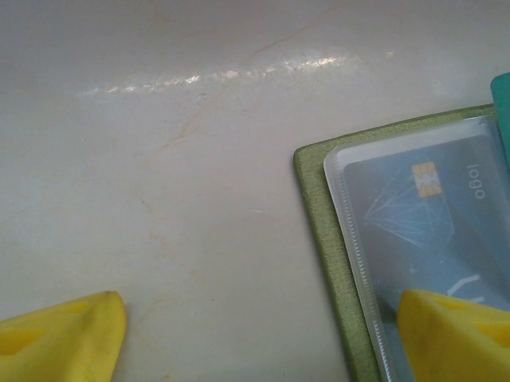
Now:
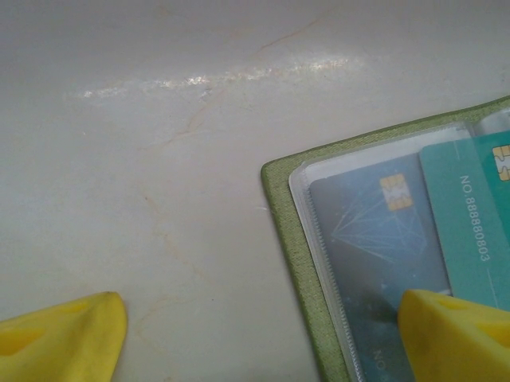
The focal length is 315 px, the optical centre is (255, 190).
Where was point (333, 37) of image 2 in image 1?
[326, 40]
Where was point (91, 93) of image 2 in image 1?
[88, 99]
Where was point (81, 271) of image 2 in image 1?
[81, 274]
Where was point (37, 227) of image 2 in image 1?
[38, 231]
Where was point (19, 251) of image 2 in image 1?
[20, 255]
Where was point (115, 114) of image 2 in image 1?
[112, 119]
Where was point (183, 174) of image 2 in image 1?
[179, 178]
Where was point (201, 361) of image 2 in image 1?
[198, 360]
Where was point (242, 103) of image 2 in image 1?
[237, 107]
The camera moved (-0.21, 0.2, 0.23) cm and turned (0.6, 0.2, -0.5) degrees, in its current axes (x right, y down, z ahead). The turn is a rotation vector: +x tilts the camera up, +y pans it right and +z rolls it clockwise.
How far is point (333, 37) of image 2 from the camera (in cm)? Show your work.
Match in image 1: (326, 40)
Lens distortion: small
Without the rotation = (326, 40) rotated by (-0.6, -0.2, 0.5) degrees = (326, 45)
Disparity in y = 45 - 37 = 8 px, too small to triangulate
Depth ~ 11.5 cm
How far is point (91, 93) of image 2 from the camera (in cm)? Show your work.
Match in image 1: (88, 99)
Lens distortion: small
Without the rotation = (88, 99) rotated by (-0.6, -0.2, 0.5) degrees = (88, 101)
Disparity in y = 101 - 93 = 8 px, too small to triangulate
Depth ~ 10.3 cm
